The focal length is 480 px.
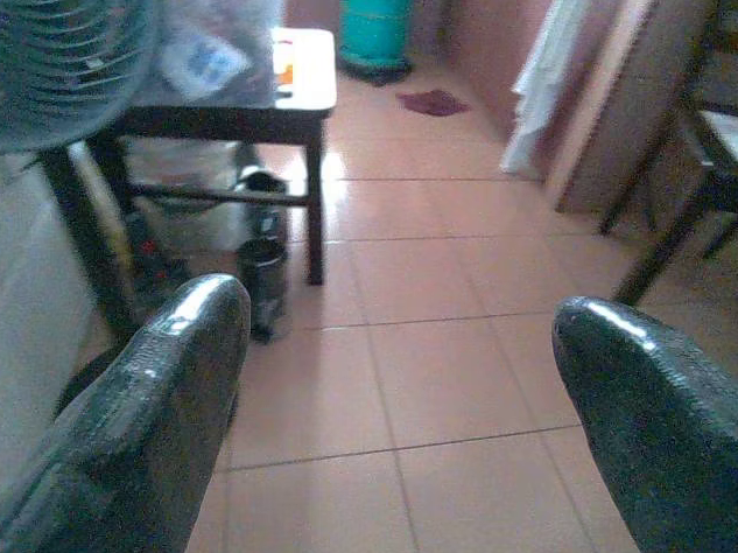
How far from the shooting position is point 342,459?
2.637ft

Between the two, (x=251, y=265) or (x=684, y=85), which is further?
(x=684, y=85)

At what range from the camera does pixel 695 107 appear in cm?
96.3

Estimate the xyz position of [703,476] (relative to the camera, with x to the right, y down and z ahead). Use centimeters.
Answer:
(4.3, 2.6, 6.1)

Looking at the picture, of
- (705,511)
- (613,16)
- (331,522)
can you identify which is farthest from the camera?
(613,16)

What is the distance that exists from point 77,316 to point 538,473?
2.818 ft

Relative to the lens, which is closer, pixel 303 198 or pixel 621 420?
pixel 621 420

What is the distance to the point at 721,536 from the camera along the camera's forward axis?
60mm

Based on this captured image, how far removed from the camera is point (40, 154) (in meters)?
0.480

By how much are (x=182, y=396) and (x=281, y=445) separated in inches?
31.40

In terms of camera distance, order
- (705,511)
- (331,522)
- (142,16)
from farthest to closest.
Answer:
1. (331,522)
2. (142,16)
3. (705,511)

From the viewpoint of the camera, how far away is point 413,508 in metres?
0.763

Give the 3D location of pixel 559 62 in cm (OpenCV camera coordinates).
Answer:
(48.7, -54.9, 121.2)

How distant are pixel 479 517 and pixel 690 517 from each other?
793 mm

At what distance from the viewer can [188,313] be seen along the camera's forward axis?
0.258 feet

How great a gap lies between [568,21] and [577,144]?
0.296 metres

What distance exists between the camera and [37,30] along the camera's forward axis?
33.6 centimetres

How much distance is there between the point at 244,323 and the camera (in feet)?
0.333

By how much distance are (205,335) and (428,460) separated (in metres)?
0.808

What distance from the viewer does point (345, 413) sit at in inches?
33.74

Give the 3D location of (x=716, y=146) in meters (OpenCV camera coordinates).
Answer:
(0.614, -0.230, 0.834)

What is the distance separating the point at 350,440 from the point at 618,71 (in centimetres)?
100.1

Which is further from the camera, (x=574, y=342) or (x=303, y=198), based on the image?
(x=303, y=198)
